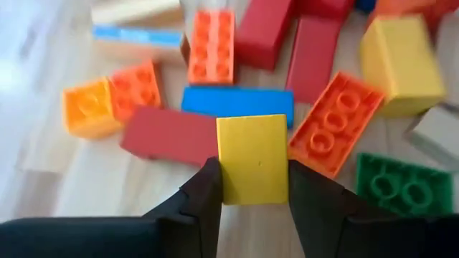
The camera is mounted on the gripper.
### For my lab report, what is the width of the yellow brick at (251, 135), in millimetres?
28

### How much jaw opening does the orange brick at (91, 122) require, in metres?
0.032

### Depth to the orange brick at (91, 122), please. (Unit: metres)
0.151

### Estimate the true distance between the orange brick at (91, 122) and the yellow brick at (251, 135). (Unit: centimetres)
11.4

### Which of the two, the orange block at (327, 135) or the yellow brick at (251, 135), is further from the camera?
orange block

